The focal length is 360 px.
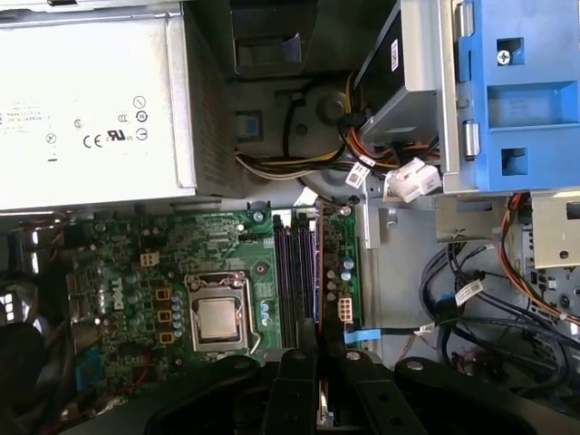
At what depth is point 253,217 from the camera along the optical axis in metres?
0.298

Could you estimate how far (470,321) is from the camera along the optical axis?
278mm

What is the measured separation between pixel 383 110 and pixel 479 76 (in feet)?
0.186

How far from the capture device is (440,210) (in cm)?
25.5

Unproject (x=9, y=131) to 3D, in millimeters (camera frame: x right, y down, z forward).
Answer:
(-121, -38, 152)

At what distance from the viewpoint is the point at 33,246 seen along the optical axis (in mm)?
265

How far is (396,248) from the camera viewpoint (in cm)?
31.6

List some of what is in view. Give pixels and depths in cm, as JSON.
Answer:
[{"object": "motherboard", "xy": [119, 264], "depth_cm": 29.9}]

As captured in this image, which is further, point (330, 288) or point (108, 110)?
point (330, 288)

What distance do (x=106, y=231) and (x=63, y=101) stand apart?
168 millimetres

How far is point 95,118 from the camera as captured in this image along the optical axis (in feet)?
0.499

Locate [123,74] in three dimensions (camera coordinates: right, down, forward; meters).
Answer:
(-0.071, -0.063, 0.151)

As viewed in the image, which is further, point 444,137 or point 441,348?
point 441,348

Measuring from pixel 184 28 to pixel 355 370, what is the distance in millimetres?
150

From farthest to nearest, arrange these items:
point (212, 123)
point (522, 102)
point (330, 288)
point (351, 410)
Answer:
point (330, 288) > point (212, 123) > point (522, 102) > point (351, 410)

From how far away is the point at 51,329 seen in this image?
232 millimetres

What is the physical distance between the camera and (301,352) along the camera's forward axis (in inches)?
4.78

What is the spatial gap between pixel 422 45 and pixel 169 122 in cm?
11.2
